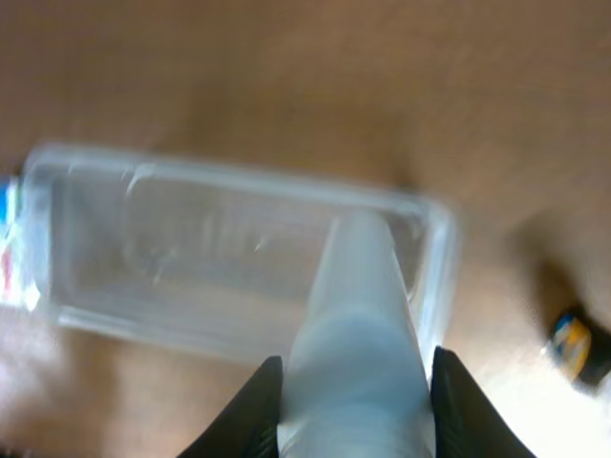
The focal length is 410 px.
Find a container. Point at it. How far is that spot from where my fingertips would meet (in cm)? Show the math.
Where the fingertips would meet: at (337, 379), depth ≈ 9.5 cm
Container: at (173, 243), depth ≈ 40.7 cm
Ahead = object depth − fingertip depth = 40.7 − 9.5 = 31.2 cm
Right of the fingertips ≈ -16.3 cm
Down from the fingertips ≈ -1.9 cm
Total distance = √(ahead² + right² + down²) = √(31.2² + (-16.3)² + (-1.9)²) = 35.3 cm
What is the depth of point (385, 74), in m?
0.35
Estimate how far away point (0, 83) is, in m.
0.41
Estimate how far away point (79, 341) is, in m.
0.44
